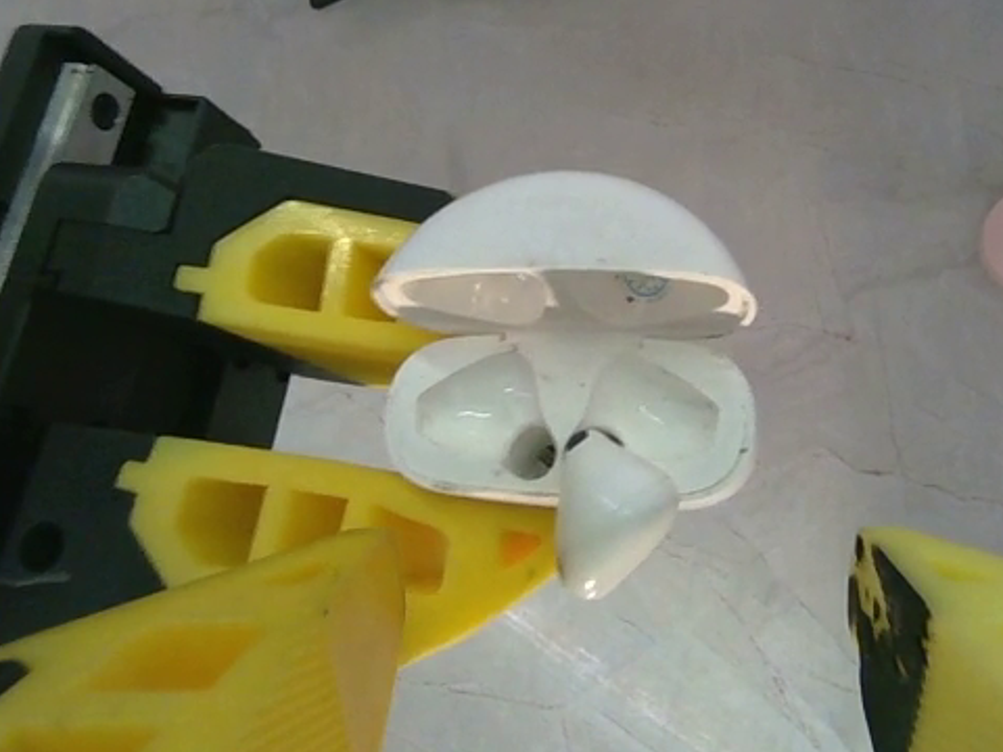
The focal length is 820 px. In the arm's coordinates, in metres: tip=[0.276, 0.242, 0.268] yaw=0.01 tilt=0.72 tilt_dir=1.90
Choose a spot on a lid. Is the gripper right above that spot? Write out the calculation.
Lid: at (548, 249)
Spot straight below the gripper: (624, 571)
Error right in the picture ~ -0.006 m
Error up in the picture ~ 0.036 m
Picture right, in the arm's axes = (cos(yaw), sin(yaw)) = (cos(0.01), sin(0.01)) = (1.000, 0.010)
Picture up, in the arm's axes = (-sin(yaw), cos(yaw)) = (-0.010, 1.000)
Move = error right * picture right + error up * picture up = -0.006 * (1.000, 0.010) + 0.036 * (-0.010, 1.000) = (-0.006, 0.036) m
Target = tip + move = (0.276, 0.242) + (-0.006, 0.036) = (0.270, 0.278) m
Distance to move = sqrt((-0.006)**2 + 0.036**2) = 0.036 m
Lined up (within 0.02 m)? 0.036 >= 0.02, so no
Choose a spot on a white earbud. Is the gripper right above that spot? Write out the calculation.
White earbud: at (617, 500)
Spot straight below the gripper: (624, 571)
Error right in the picture ~ 0.001 m
Error up in the picture ~ 0.008 m
Picture right, in the arm's axes = (cos(yaw), sin(yaw)) = (cos(0.01), sin(0.01)) = (1.000, 0.010)
Picture up, in the arm's axes = (-sin(yaw), cos(yaw)) = (-0.010, 1.000)
Move = error right * picture right + error up * picture up = 0.001 * (1.000, 0.010) + 0.008 * (-0.010, 1.000) = (0.001, 0.008) m
Target = tip + move = (0.276, 0.242) + (0.001, 0.008) = (0.277, 0.250) m
Distance to move = sqrt(0.001**2 + 0.008**2) = 0.008 m
Lined up (within 0.02 m)? 0.008 < 0.02, so yes
